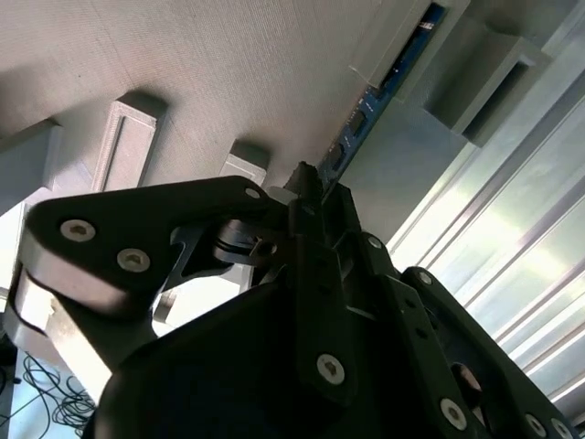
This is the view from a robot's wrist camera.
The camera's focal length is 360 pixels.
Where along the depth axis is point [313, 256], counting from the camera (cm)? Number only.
9.4
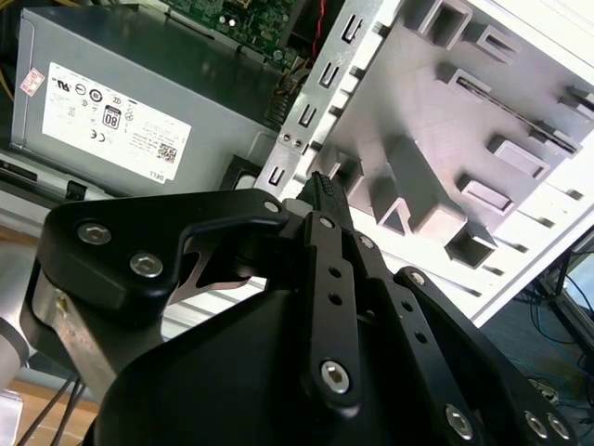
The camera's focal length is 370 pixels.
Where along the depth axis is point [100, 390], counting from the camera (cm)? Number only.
6.9
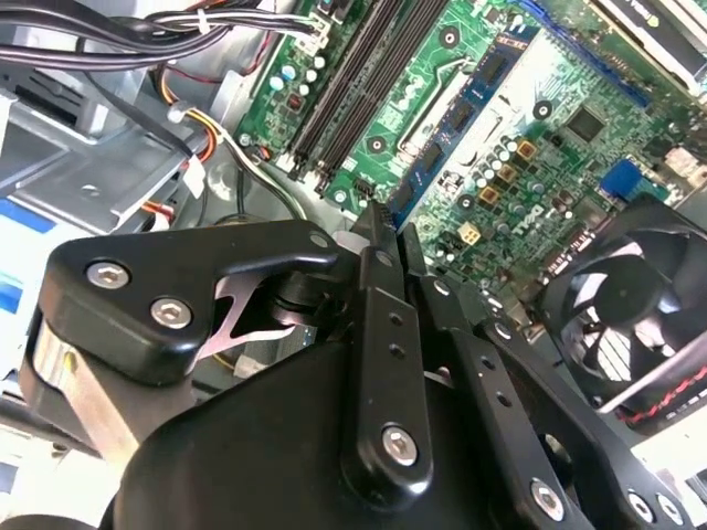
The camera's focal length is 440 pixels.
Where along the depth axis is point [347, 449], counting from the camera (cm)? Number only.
6.5
